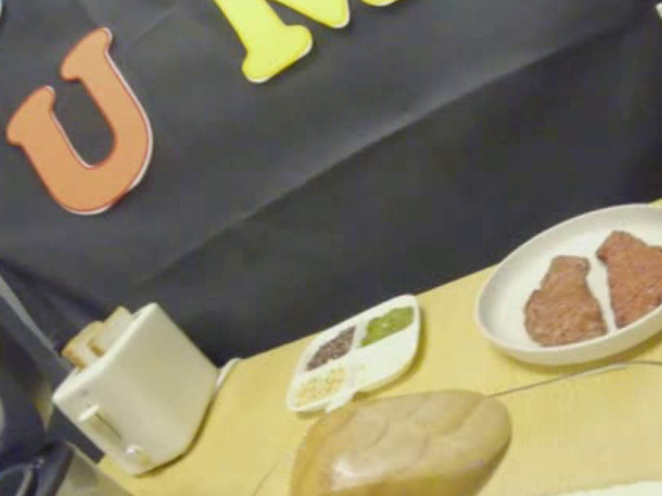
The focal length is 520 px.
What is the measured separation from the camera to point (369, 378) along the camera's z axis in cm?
46.4

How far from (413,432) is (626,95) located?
61.8 centimetres

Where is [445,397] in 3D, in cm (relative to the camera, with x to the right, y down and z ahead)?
(1.9, 2.8, 8.1)

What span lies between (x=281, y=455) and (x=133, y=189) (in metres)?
0.544

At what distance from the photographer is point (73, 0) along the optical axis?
2.227ft

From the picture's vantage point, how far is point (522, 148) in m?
0.593

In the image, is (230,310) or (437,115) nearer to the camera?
(437,115)

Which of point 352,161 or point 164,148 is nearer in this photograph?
point 352,161

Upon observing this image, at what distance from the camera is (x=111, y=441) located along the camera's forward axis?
1.677 ft

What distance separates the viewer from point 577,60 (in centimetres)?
52.4

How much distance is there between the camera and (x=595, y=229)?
0.451m

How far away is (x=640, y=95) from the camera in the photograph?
51.7 cm

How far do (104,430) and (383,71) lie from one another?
587 mm

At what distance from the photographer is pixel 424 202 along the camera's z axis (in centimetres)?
65.8

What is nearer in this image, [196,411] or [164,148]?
[196,411]

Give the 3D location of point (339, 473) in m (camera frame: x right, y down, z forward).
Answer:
(0.001, 0.037, 0.069)

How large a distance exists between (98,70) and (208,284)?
1.443ft

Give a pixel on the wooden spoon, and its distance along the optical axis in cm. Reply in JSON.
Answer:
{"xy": [391, 482], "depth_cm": 6.7}
